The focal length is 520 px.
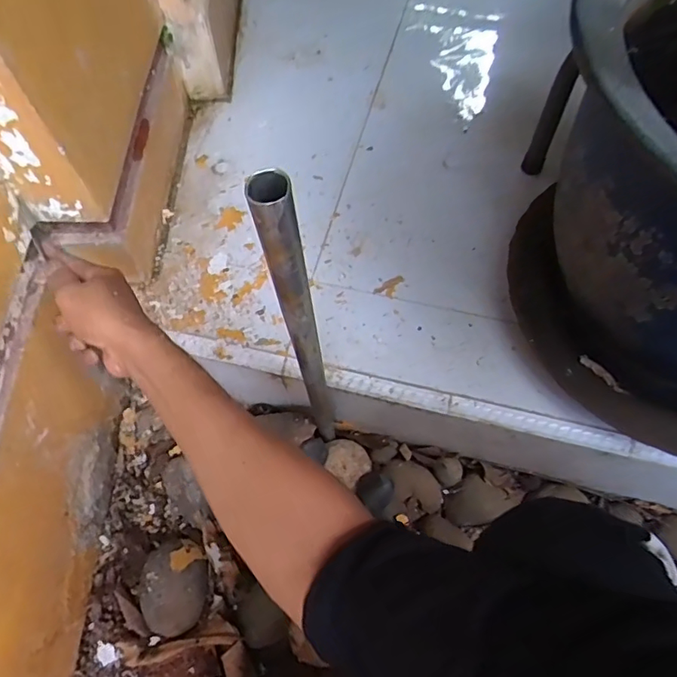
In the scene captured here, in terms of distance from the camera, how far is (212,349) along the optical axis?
2.061 ft

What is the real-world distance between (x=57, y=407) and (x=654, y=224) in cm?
61.3

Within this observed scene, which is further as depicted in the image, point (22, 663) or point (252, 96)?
point (252, 96)

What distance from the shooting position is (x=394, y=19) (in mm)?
890

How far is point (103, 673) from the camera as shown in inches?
24.99

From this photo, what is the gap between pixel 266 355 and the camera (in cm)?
61.2

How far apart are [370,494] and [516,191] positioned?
0.458 m

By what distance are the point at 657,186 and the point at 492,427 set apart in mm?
327

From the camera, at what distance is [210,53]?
75.7cm

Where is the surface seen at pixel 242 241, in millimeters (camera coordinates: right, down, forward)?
(-130, -131, 698)

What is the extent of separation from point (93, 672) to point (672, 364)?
0.750 metres

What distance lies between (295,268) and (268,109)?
610 mm

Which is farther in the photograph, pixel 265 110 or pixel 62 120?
pixel 265 110

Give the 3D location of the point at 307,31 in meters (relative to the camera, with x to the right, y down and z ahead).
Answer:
(-0.054, -0.529, 0.888)

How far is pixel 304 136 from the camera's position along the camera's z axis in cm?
78.2

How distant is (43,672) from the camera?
22.16 inches

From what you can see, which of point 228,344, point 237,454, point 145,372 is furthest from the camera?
point 228,344

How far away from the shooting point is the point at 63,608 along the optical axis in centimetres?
60.1

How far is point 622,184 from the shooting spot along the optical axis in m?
0.373

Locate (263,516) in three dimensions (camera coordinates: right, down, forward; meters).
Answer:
(-0.056, 0.132, 0.382)

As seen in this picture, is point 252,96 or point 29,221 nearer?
point 29,221

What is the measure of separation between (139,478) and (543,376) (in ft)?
1.815

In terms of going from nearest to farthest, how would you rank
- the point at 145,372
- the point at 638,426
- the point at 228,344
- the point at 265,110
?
the point at 145,372, the point at 638,426, the point at 228,344, the point at 265,110
